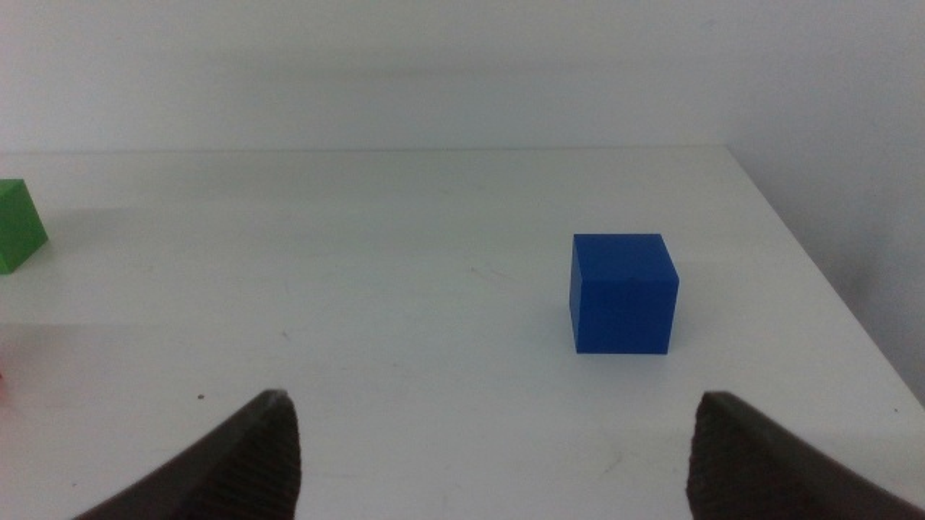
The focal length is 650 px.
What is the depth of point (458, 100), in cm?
61.2
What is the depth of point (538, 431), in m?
0.330
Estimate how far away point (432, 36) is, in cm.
58.3
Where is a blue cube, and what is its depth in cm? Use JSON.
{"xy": [623, 293], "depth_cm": 35.1}
